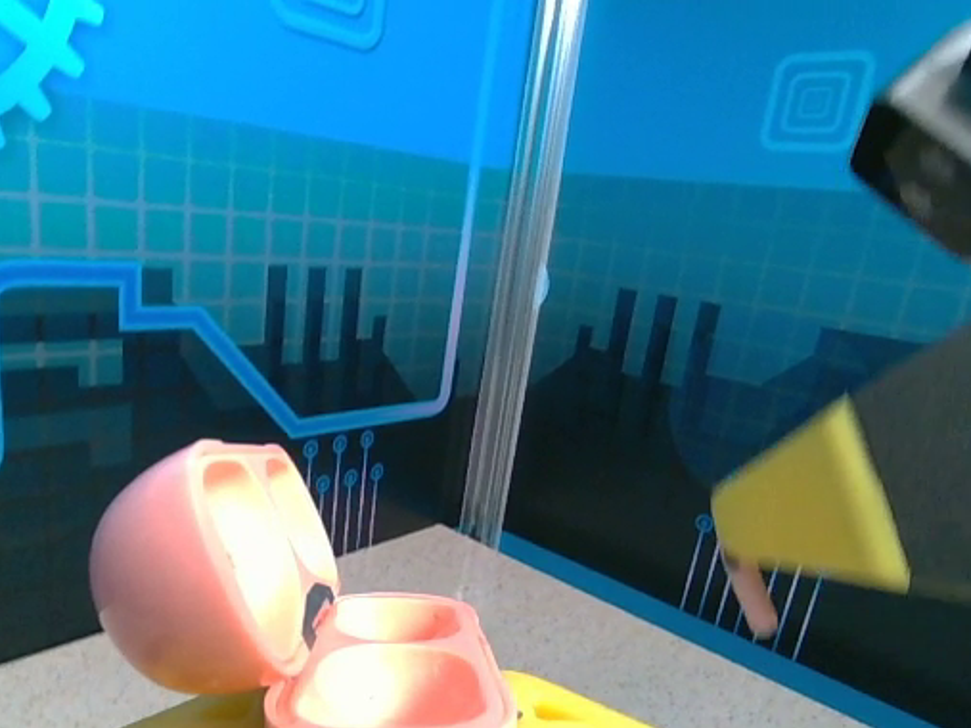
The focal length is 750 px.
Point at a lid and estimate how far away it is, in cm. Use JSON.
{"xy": [211, 554], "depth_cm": 6.2}
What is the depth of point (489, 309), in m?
0.838
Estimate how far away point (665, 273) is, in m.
0.725
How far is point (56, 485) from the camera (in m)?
0.549
